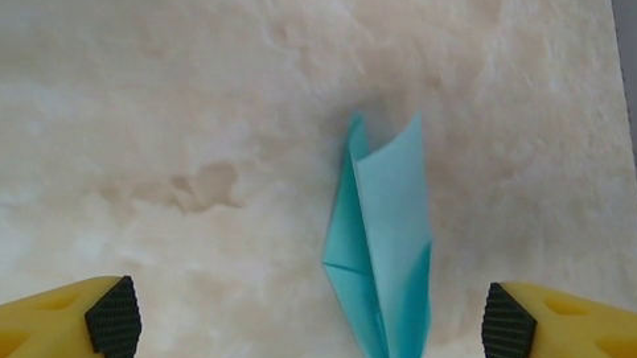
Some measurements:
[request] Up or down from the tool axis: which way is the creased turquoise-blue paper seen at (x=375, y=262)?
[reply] Down.
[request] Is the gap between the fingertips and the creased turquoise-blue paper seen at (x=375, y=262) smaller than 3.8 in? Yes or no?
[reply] No.
